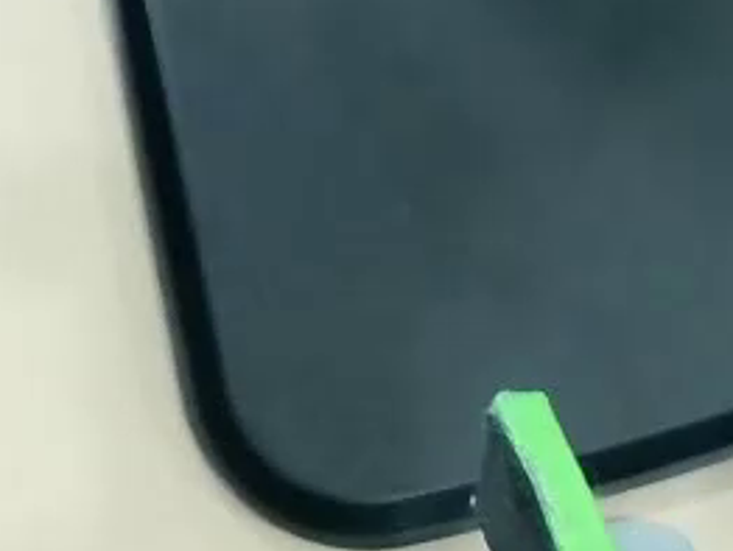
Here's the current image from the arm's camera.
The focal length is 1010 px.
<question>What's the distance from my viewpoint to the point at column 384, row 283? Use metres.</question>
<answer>About 0.334 m.</answer>
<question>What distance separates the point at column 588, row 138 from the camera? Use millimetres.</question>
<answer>About 343 mm.</answer>
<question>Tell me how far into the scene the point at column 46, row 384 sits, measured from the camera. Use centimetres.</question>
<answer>About 33.1 cm.</answer>
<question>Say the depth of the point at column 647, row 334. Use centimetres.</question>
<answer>About 33.3 cm.</answer>
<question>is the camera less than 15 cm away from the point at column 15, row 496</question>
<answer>Nope.</answer>
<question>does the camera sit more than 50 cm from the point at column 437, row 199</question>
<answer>Nope.</answer>
